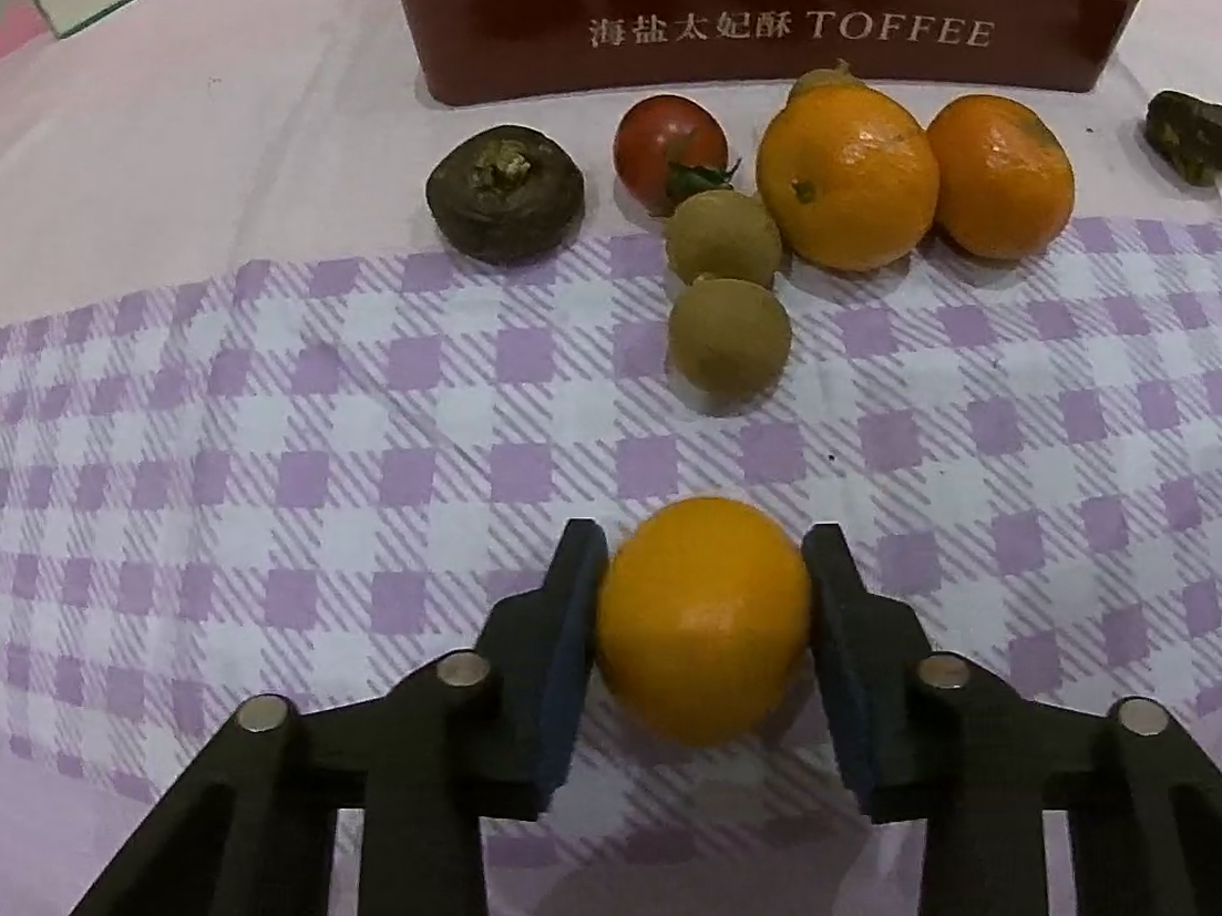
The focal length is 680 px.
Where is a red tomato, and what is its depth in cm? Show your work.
Pixel: (669, 143)
Opposite edges: (617, 174), (718, 125)
Apparent span = sqrt((718 - 617)^2 + (174 - 125)^2) = 112 px
Actual span: about 2.6 cm
Depth = focal length * actual span / apparent span = 680 * 2.6 / 112 = 15.8 cm
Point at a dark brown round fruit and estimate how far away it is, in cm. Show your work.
Pixel: (504, 191)
Opposite edges: (445, 238), (570, 155)
Apparent span = sqrt((570 - 445)^2 + (238 - 155)^2) = 150 px
Actual span: about 3.4 cm
Depth = focal length * actual span / apparent span = 680 * 3.4 / 150 = 15.4 cm
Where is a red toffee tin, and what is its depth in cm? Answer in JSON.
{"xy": [762, 29], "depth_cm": 17.2}
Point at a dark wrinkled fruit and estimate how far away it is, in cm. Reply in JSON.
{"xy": [1194, 133], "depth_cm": 16.5}
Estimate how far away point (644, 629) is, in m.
0.088
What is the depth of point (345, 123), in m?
0.181
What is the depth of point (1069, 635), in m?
0.118
